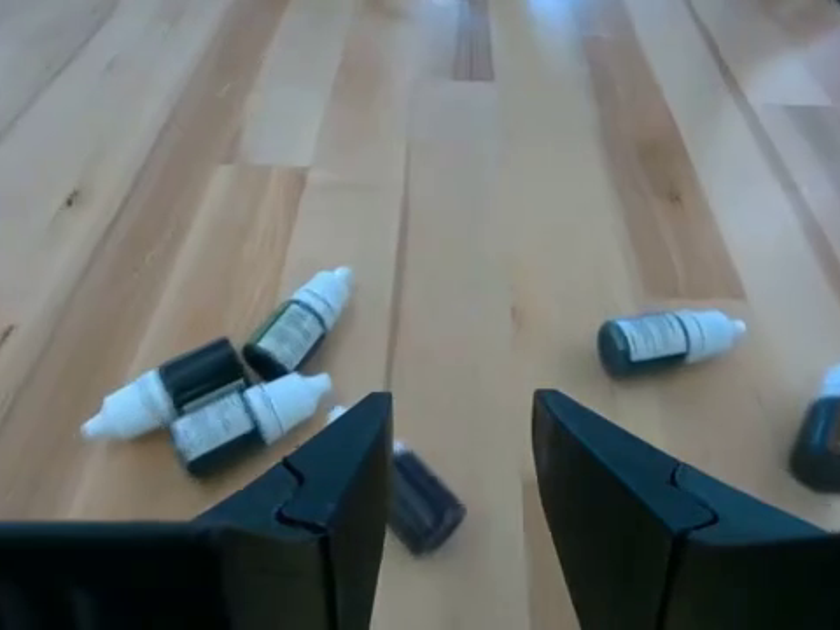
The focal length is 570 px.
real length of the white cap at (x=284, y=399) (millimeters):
25
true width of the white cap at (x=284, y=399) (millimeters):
14
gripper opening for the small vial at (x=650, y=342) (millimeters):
17
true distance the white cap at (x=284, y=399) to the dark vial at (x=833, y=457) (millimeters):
156
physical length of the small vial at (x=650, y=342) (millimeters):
50
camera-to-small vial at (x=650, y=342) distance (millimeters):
179
